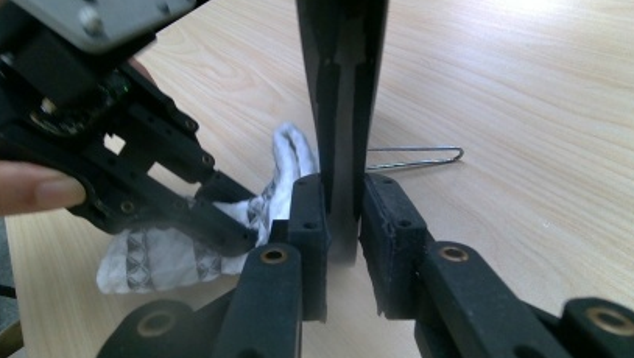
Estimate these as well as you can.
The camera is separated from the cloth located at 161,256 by 17.6 cm.
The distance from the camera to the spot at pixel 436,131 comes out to 24.6 cm.
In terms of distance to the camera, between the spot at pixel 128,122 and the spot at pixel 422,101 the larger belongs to the spot at pixel 422,101.
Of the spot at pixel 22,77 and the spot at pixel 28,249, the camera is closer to the spot at pixel 22,77.
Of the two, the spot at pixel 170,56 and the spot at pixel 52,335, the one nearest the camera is the spot at pixel 52,335.
